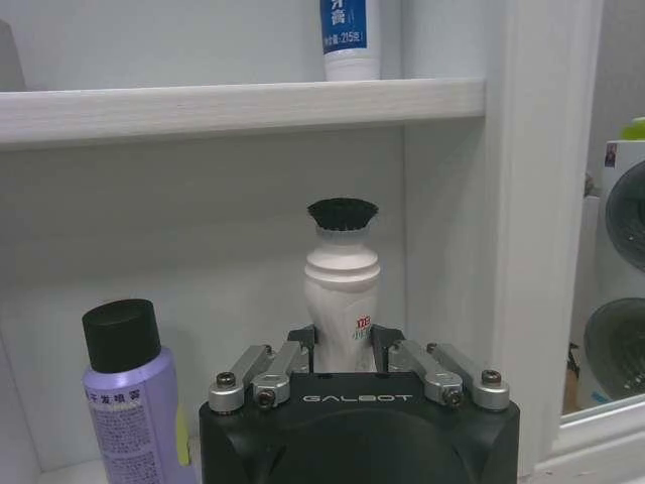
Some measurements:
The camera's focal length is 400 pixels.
Q: I want to know how far the white ribbed-neck bottle at (343, 292) is from the camera. (in centimetres) Use a full sentence.
A: The white ribbed-neck bottle at (343, 292) appears at a camera distance of 18.7 centimetres.
Q: Is distance camera to the spot at pixel (517, 220) smaller than 30 centimetres? Answer yes or no.
A: yes
Q: distance from camera to the spot at pixel (373, 69) (centimetres)? Use a full sentence.
A: From where the picture was taken, the spot at pixel (373, 69) is about 23.0 centimetres away.
Q: Find the real distance, not the image one, between the white ribbed-neck bottle at (343, 292) and the spot at pixel (373, 69). (in centimetres) Use a full sentence.
A: A string stretched from the white ribbed-neck bottle at (343, 292) to the spot at pixel (373, 69) would measure 13.3 centimetres.
Q: The spot at pixel (217, 289) or the spot at pixel (123, 29): which one is nearer the camera? Use a full sentence.
A: Looking at the spot at pixel (217, 289) and the spot at pixel (123, 29), what sits nearer the lens is the spot at pixel (123, 29).
Q: What is the distance between the spot at pixel (517, 220) and the spot at pixel (200, 154), measured point to point (centimetres)? Use a full sentence.
A: The real-world distance between the spot at pixel (517, 220) and the spot at pixel (200, 154) is approximately 18.4 centimetres.
Q: Length of the straight line joining the spot at pixel (217, 289) and the spot at pixel (165, 448) (centimetres)? Use a full sentence.
A: The Euclidean distance from the spot at pixel (217, 289) to the spot at pixel (165, 448) measures 9.8 centimetres.
